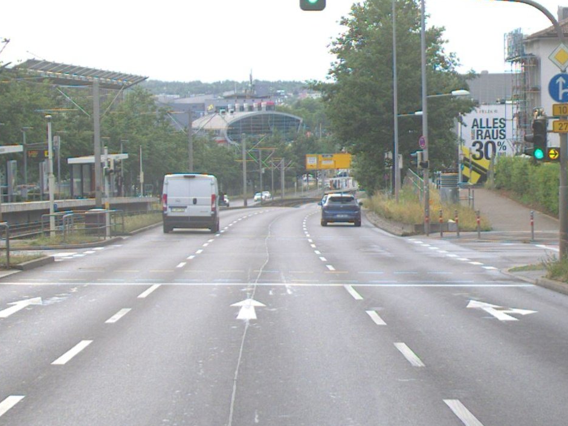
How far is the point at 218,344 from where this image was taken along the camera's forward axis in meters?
20.4

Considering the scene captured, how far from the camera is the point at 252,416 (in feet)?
46.3

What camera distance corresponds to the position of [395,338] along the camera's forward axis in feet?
70.4

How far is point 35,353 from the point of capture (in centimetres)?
1911

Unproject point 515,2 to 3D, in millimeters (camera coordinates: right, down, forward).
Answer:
(4528, -4108, 40605)

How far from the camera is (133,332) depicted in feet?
72.3

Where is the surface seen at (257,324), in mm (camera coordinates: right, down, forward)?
(-296, 1248, 23307)

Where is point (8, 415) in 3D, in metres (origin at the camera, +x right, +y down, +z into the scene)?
(-1.86, 1.36, 13.97)

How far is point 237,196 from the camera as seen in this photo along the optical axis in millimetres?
77562

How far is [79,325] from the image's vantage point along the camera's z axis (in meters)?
22.9

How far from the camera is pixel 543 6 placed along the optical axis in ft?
133

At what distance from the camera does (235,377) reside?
16831 millimetres
